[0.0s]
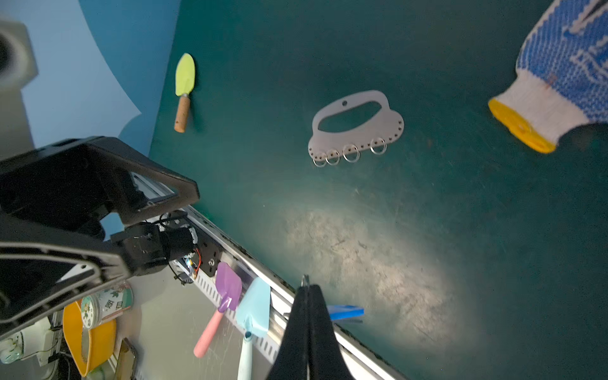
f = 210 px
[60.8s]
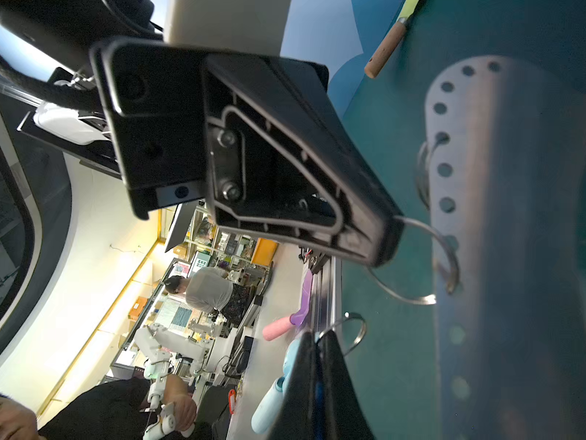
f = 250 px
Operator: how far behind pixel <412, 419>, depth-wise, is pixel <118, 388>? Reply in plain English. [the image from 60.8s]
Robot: Along the optical axis, pixel <118, 388> lies beyond pixel <412, 419> by 0.802m.
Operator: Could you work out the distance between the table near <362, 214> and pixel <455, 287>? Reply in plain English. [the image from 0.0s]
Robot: The distance separating the table near <362, 214> and pixel <455, 287> is roughly 0.137m.
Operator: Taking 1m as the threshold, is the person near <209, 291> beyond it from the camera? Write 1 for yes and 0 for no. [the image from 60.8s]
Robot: 1
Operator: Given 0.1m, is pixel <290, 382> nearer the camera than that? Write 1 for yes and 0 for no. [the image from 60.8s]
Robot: 1
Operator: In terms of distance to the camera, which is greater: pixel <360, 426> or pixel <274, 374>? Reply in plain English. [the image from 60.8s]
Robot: Of pixel <360, 426> and pixel <274, 374>, the one sitting further away is pixel <274, 374>.
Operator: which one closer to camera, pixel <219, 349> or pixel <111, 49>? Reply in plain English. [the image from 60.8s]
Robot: For pixel <219, 349> versus pixel <111, 49>, closer to the camera is pixel <111, 49>.
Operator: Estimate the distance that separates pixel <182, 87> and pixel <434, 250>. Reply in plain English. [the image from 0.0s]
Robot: The 3D distance between pixel <182, 87> and pixel <434, 250> comes to 0.616m.
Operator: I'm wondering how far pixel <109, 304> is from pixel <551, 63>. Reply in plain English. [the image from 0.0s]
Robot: The distance from pixel <551, 63> to pixel <109, 304> is 0.986m.
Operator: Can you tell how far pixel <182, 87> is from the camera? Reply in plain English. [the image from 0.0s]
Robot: From where the picture was taken, pixel <182, 87> is about 0.535m away.
